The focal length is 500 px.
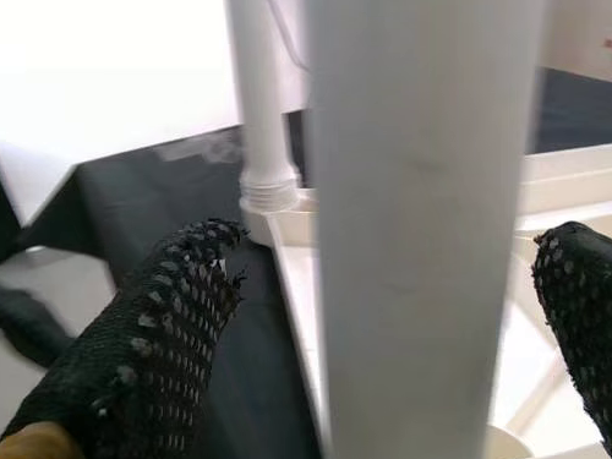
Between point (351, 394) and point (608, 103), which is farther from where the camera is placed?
point (608, 103)

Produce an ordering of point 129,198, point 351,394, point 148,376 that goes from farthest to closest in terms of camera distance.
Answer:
point 129,198
point 351,394
point 148,376

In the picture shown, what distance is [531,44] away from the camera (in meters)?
0.07

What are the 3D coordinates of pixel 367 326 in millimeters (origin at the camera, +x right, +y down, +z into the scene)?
(10, 16, 82)

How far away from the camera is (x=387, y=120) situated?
6.6 centimetres

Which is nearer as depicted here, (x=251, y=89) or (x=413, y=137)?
(x=413, y=137)

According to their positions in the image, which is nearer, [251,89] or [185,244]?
[185,244]

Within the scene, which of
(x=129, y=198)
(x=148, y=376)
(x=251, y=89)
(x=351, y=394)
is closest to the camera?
(x=148, y=376)

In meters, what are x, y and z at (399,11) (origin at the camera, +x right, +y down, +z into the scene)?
(0.012, -0.027, 0.059)

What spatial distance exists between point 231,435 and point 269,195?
7.75 inches

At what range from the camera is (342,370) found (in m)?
0.09

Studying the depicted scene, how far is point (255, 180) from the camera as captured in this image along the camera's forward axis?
40.1 cm

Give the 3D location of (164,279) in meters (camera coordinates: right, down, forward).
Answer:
(-0.021, 0.008, 0.078)

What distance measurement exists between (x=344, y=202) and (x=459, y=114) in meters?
0.02

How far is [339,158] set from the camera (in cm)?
7.2

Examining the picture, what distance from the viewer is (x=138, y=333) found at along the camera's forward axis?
6.7 cm

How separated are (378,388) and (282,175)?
334 mm

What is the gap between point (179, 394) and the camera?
7.1cm

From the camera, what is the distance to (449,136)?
0.07 metres

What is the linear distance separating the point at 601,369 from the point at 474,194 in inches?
1.33

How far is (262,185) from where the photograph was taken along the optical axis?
0.40 m
